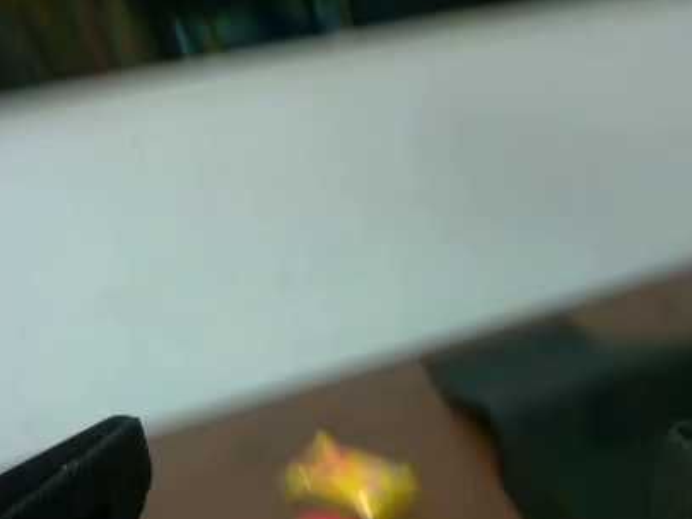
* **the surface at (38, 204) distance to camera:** 605 mm.
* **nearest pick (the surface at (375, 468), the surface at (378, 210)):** The surface at (375, 468).
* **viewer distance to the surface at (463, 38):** 626 mm.
